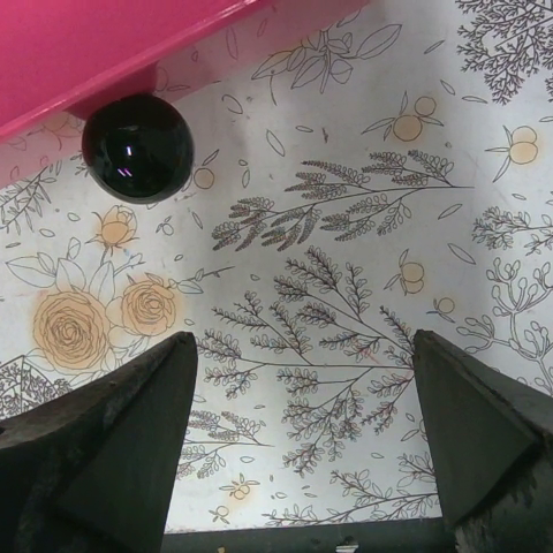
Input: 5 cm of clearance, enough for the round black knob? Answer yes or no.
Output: Yes
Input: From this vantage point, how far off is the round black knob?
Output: 13.3 cm, roughly.
